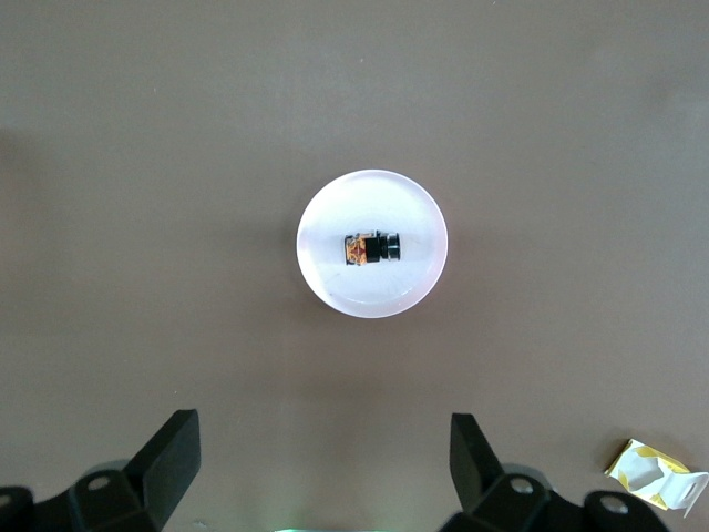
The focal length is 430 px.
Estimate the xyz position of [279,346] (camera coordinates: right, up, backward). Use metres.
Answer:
(-0.105, -0.106, -0.579)

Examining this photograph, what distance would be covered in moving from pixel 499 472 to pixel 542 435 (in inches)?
23.28

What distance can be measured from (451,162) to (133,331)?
0.467m

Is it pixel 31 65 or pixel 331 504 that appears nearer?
pixel 31 65

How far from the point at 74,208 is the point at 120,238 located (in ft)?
0.208

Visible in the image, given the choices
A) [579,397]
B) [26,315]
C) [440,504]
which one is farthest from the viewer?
[440,504]

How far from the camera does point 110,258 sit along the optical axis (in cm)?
54.2

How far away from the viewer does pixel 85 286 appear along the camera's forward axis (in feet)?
1.806

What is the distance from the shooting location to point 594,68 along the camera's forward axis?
19.61 inches

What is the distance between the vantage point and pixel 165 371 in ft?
1.915

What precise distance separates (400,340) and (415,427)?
0.452 ft

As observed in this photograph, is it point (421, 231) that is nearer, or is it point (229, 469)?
point (421, 231)

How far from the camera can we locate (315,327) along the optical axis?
57.3cm

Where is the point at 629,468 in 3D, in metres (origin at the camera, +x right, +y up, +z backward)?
(0.402, -0.296, -0.626)

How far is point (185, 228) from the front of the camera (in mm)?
535

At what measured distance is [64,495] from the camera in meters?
0.103

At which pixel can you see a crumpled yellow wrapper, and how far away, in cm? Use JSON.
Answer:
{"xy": [656, 474], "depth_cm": 62.4}

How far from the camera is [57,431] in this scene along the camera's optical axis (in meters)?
0.603
